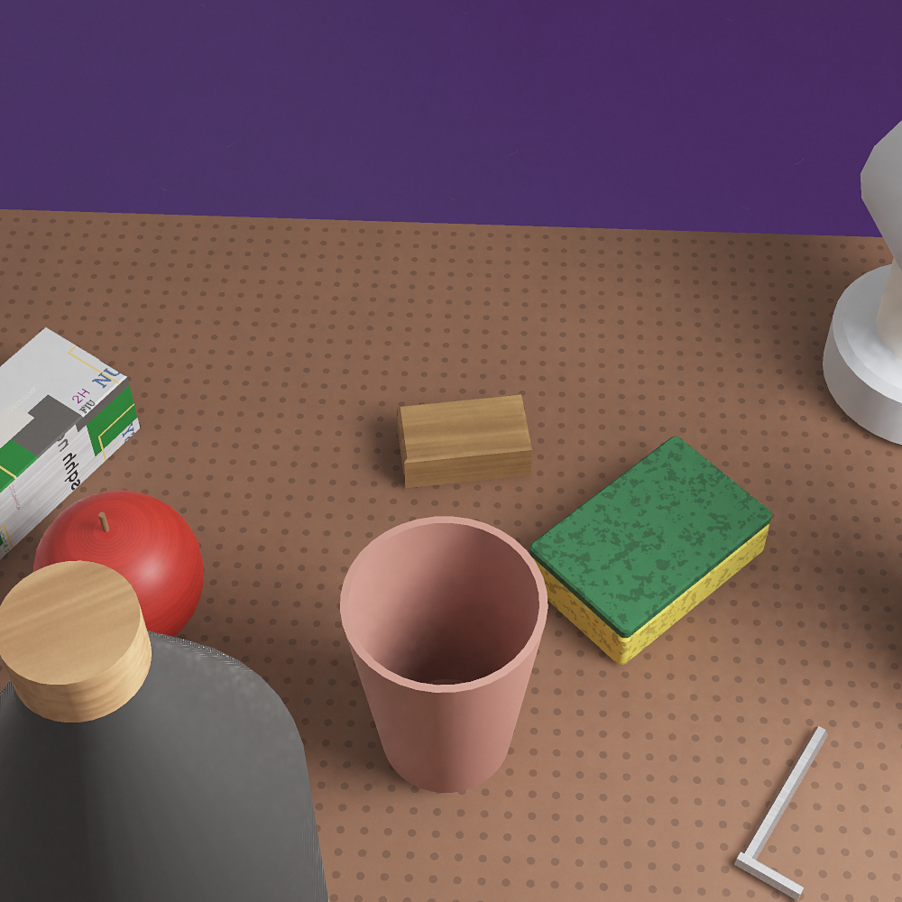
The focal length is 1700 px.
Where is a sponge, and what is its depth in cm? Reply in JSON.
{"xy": [649, 548], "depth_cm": 70.2}
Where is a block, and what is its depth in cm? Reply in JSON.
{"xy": [464, 441], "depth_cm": 74.5}
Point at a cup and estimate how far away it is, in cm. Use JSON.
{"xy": [444, 633], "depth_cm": 67.1}
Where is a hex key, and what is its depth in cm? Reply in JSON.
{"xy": [775, 815], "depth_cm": 65.4}
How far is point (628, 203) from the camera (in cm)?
215.4
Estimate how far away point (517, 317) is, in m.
0.818
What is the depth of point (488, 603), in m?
0.650
